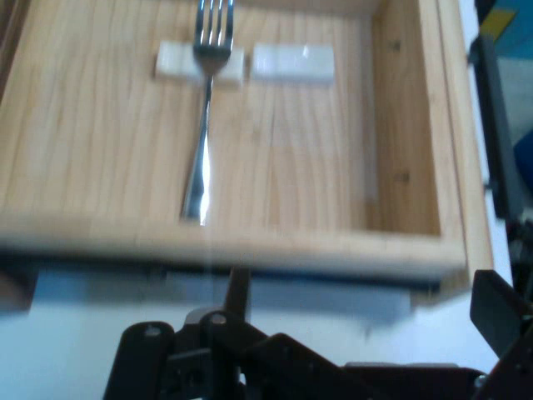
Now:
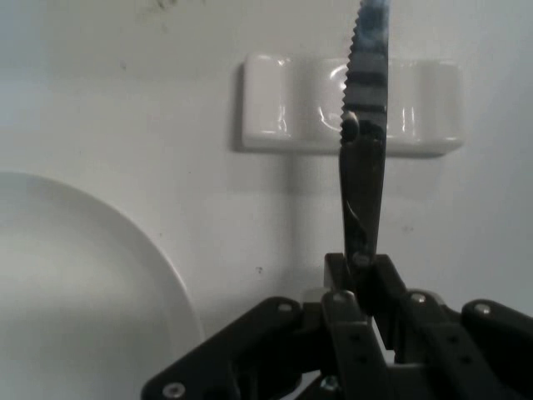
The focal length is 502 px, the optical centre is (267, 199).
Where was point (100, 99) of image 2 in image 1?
out of view
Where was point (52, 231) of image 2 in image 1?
out of view
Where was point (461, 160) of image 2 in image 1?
out of view
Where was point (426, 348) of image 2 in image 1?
on the gripper
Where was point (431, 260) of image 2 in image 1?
out of view
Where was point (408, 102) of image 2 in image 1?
out of view
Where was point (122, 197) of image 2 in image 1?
out of view
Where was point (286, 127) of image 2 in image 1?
out of view
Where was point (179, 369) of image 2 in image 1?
on the gripper
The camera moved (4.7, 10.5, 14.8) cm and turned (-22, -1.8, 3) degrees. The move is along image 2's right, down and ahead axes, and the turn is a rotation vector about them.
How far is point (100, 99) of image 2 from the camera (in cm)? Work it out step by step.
Same point in image 1: out of view, so can't triangulate
Estimated depth ≈ 24.7 cm
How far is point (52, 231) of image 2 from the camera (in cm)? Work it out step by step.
Same point in image 1: out of view, so can't triangulate
Estimated depth ≈ 23.7 cm
